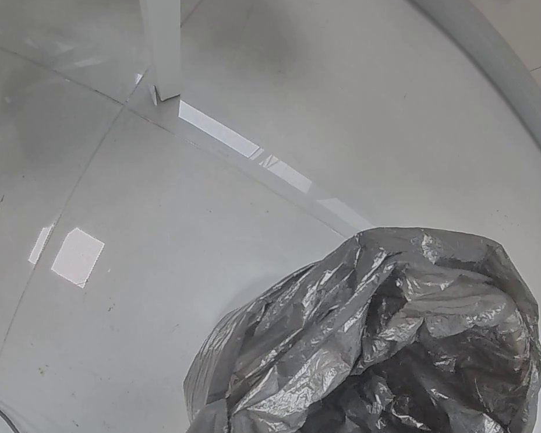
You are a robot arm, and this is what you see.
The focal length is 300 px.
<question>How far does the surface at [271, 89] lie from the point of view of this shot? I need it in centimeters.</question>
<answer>It's roughly 38.5 centimetres from the lens.</answer>
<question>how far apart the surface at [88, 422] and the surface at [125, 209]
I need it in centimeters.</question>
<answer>Just about 28.0 centimetres.</answer>
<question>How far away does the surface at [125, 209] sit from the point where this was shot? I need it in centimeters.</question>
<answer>Depth: 31.9 centimetres.</answer>
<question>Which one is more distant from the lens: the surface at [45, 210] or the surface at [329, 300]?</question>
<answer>The surface at [45, 210] sits farther back.</answer>
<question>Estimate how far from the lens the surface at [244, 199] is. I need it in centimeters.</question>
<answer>36.4 centimetres, roughly.</answer>
